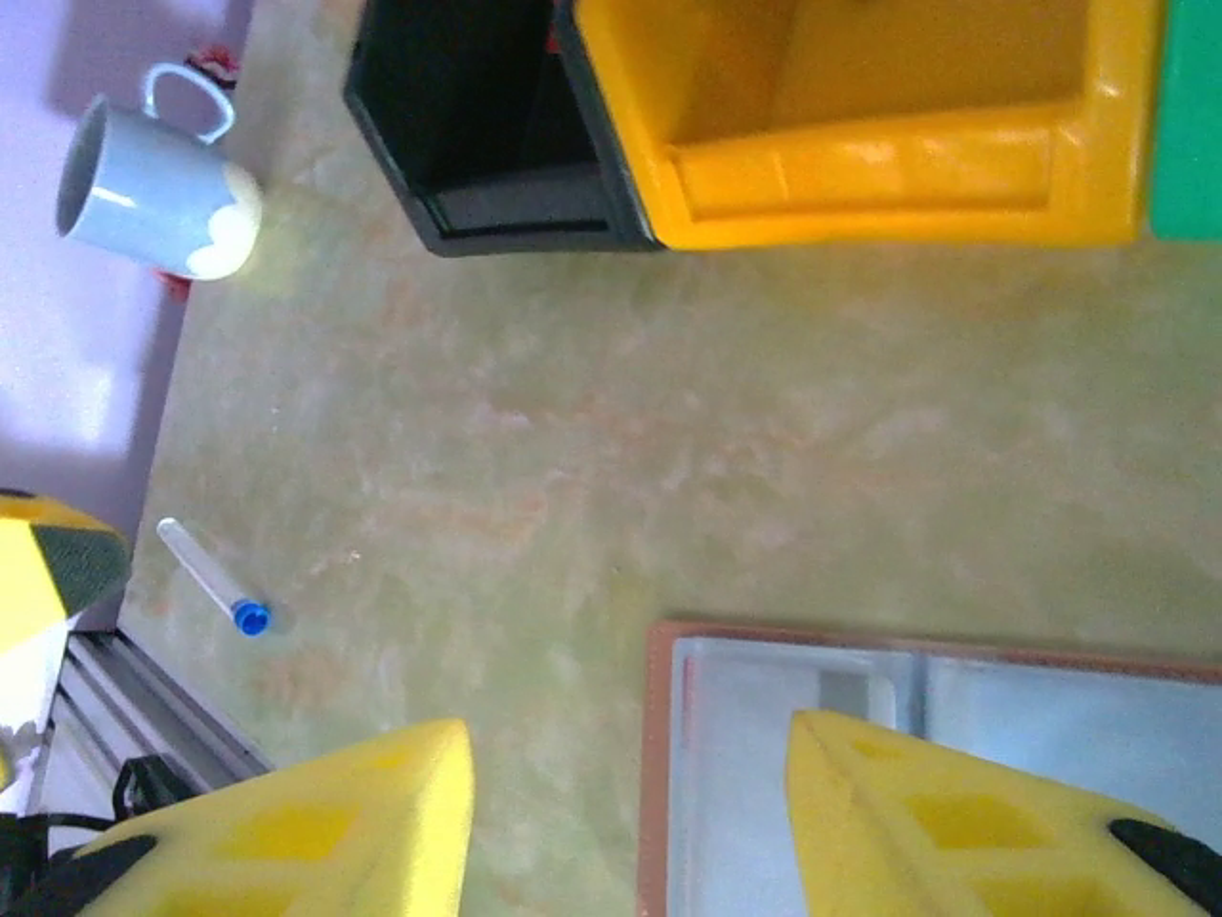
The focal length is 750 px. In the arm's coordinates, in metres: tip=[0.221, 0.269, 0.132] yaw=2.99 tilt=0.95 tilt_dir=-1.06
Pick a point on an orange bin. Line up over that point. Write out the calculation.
Orange bin: pixel (1012, 142)
Spot straight below the gripper: (933, 700)
Gap right in the picture ≈ 0.043 m
Gap up in the picture ≈ 0.108 m
Picture right, in the arm's axes = (cos(yaw), sin(yaw)) = (cos(2.99), sin(2.99)) = (-0.989, 0.151)
Picture up, in the arm's axes = (-sin(yaw), cos(yaw)) = (-0.151, -0.989)
Move = gap right × picture right + gap up × picture up = 0.043 × (-0.989, 0.151) + 0.108 × (-0.151, -0.989) = (-0.059, -0.100) m
Target = tip + move = (0.221, 0.269) + (-0.059, -0.100) = (0.162, 0.169) m
Length of the move = √((-0.059)² + (-0.100)²) = 0.116 m
Lined up before the move (within 0.02 m)? 0.116 ≥ 0.02, so no
